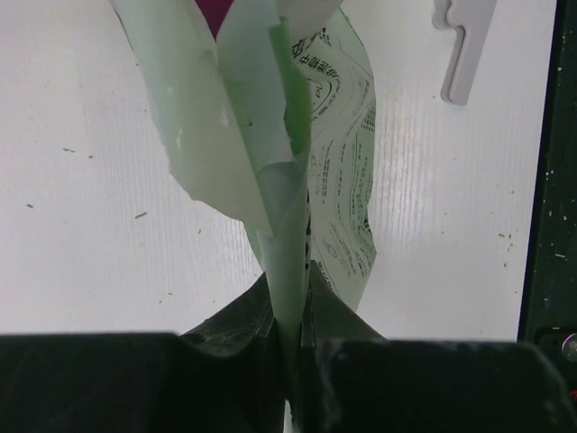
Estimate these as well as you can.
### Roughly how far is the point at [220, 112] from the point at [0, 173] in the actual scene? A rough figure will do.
35 cm

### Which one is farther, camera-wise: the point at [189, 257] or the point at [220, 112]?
The point at [189, 257]

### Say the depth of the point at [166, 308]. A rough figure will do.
36 cm

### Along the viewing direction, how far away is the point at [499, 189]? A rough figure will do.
33 cm

